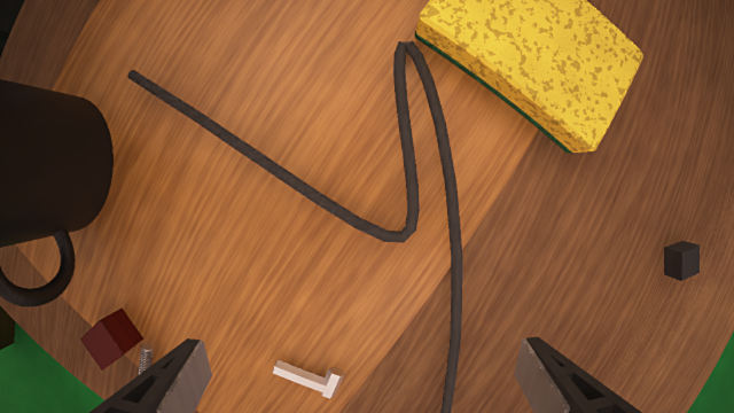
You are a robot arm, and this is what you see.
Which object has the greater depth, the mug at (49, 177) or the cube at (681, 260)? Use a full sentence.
Ranking the mug at (49, 177) and the cube at (681, 260) by depth, the farther comes out as the cube.

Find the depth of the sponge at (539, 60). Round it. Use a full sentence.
The depth at the sponge at (539, 60) is 6 in.

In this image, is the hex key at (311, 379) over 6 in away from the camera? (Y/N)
Y.

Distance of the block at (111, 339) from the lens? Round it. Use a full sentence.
The block at (111, 339) is at a depth of 7 in.

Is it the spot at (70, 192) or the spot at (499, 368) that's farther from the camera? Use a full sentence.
Ranking the spot at (70, 192) and the spot at (499, 368) by depth, the farther comes out as the spot at (499, 368).

